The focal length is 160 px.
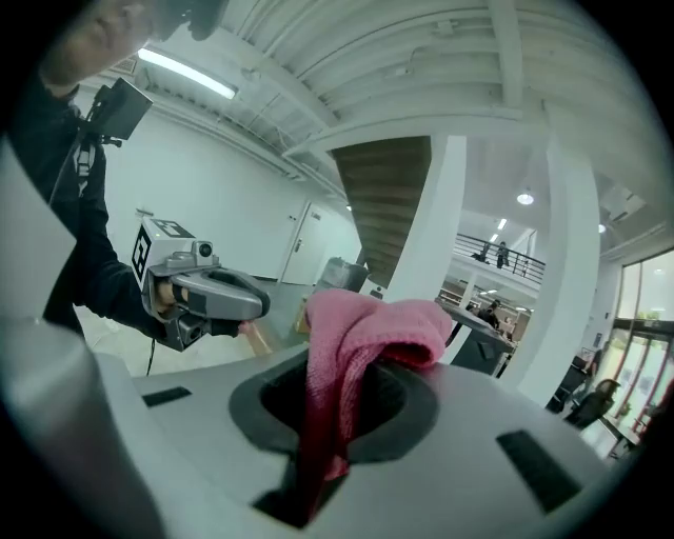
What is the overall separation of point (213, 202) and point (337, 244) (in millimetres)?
3125

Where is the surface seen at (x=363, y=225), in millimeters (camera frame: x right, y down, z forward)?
(530, -689, 2690)

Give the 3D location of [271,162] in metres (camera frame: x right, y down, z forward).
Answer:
(-1.117, -1.855, 2.477)

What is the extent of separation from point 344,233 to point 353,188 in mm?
2223

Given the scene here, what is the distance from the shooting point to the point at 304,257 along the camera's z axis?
3.843 meters

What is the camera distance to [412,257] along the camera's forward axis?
1.023 meters

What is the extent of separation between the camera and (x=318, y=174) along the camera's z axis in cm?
254.8

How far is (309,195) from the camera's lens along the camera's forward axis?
334.6cm

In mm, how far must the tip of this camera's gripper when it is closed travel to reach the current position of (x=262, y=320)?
2152

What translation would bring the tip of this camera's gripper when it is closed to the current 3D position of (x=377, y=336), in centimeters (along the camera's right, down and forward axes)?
(2.9, -1.8, -3.4)

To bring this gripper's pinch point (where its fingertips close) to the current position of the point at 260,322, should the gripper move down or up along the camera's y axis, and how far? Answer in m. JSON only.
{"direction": "down", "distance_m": 0.681}

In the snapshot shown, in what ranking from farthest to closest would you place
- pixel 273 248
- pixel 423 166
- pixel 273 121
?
pixel 273 248
pixel 273 121
pixel 423 166

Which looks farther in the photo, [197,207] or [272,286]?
[272,286]

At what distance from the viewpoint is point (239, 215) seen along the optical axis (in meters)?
2.533

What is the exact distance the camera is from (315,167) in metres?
2.493

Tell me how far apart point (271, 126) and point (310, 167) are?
89.5 cm

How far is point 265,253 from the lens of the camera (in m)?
3.133

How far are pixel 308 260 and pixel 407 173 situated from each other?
293.9 centimetres

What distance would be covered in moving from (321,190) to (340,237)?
1.428m

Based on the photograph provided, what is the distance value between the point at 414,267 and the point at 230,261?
297.5 centimetres

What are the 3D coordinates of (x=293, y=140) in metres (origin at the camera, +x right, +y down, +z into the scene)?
(-0.603, -1.892, 2.012)

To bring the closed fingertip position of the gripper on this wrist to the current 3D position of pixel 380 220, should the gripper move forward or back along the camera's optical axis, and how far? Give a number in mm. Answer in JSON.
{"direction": "forward", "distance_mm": 2267}

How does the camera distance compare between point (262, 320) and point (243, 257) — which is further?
point (243, 257)

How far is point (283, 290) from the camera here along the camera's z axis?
330.9cm

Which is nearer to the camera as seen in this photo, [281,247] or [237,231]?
[237,231]

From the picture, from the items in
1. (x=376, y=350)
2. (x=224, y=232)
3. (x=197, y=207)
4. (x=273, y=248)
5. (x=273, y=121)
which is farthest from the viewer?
(x=273, y=248)

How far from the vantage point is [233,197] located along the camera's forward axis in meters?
2.349
